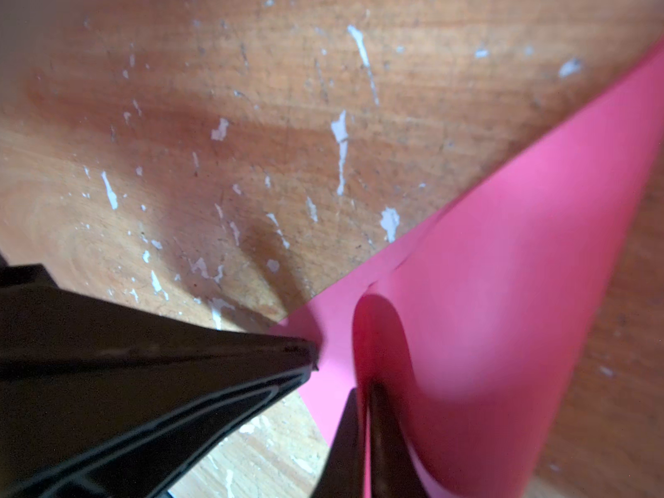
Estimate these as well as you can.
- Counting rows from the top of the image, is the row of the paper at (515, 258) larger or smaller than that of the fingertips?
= smaller
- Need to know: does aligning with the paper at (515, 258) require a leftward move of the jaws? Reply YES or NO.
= NO
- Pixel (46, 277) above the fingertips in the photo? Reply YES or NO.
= YES
